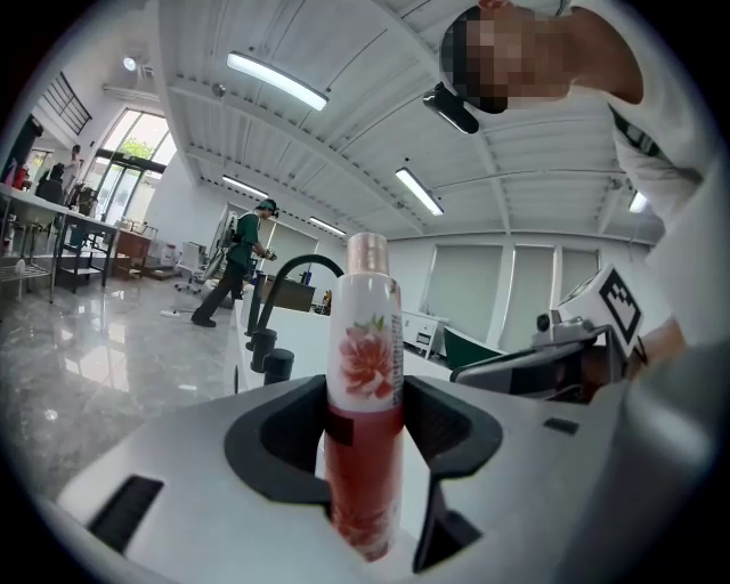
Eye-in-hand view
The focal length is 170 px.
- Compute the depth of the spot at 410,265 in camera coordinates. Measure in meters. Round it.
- 4.70 meters
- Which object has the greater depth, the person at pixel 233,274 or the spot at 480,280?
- the spot at 480,280
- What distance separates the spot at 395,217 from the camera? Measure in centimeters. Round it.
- 430 centimeters
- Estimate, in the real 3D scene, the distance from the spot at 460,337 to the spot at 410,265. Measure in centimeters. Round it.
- 260 centimeters
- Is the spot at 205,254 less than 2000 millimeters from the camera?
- no
